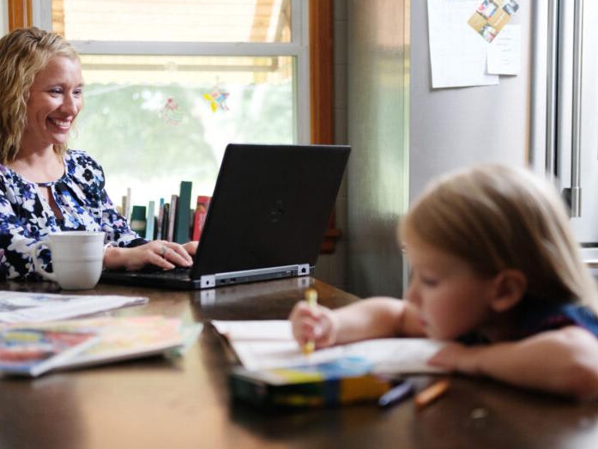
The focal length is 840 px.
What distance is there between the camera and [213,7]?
337 centimetres

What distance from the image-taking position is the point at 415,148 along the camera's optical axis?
2.67 m

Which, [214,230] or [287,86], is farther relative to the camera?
[287,86]

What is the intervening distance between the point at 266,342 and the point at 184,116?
8.37 feet

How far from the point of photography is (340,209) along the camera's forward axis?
3.45 meters

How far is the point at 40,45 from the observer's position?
78.5 inches

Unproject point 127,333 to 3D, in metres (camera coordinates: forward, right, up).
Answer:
(0.91, -0.18, -0.12)

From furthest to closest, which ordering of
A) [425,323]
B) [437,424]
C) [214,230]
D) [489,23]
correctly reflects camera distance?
[489,23], [214,230], [425,323], [437,424]

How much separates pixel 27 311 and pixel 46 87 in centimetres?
99

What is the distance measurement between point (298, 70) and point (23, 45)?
1584mm

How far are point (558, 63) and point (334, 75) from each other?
104cm

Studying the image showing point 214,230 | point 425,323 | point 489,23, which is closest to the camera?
point 425,323

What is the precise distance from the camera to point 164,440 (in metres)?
0.59

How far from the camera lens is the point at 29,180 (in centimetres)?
192

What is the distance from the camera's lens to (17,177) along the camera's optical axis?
6.08 feet

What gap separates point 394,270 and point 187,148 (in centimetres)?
104

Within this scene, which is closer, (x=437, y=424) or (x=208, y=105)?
(x=437, y=424)

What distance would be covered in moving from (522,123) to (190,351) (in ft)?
6.59

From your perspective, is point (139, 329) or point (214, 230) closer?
point (139, 329)

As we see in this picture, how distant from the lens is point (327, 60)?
11.1 ft

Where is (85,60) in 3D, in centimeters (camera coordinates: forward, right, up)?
(331, -84, 65)

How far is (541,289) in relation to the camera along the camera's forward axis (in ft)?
2.49

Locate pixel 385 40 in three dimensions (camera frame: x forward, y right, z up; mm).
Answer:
(2905, 297, 630)
